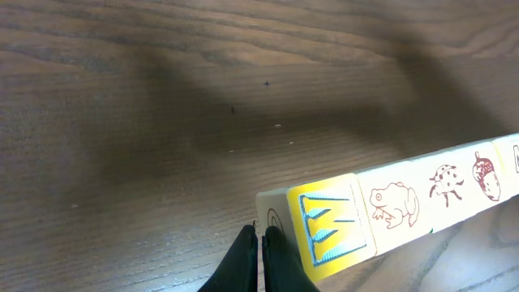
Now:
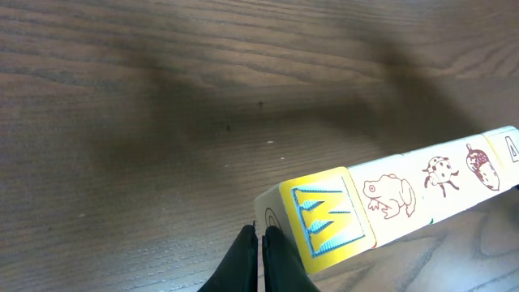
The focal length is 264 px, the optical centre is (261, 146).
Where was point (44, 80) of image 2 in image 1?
[27, 58]
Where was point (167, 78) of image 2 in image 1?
[165, 56]
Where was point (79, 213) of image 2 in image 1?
[71, 204]
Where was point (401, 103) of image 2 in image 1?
[415, 84]
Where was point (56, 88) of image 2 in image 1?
[41, 66]
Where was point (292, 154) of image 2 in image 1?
[301, 138]
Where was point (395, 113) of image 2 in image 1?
[409, 95]
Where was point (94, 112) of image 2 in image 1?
[85, 93]
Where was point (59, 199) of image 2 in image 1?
[49, 188]
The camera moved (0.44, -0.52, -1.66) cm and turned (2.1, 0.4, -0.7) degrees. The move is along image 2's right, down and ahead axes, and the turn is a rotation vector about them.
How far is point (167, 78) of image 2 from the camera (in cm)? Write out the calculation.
In image 1: (165, 56)
Lens distortion: small
With the camera's turn undone = (165, 56) rotated by (-2.1, -0.4, 0.7) degrees = (165, 65)
Parallax in y = 65 − 78 = -13 px
Pixels from centre = 65 − 146 = -81 px
Depth = (focal length × move down − pixels from centre × move ahead) ÷ parallax = (264 × (-0.52) − (-81) × (-1.66)) ÷ (-13) = (-137.28 − 134.46) ÷ (-13) = -271.74 ÷ (-13) = 20.9 cm
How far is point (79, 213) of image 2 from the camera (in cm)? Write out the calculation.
In image 1: (71, 204)
Lens distortion: small
With the camera's turn undone = (71, 204) rotated by (-2.1, -0.4, 0.7) degrees = (66, 212)
Parallax in x = 66 − 79 = -13 px
Pixels from centre = 66 − 261 = -195 px
Depth = (focal length × move right − pixels from centre × move ahead) ÷ parallax = (264 × 0.44 − (-195) × (-1.66)) ÷ (-13) = (116.16 − 323.7) ÷ (-13) = -207.54 ÷ (-13) = 16.0 cm
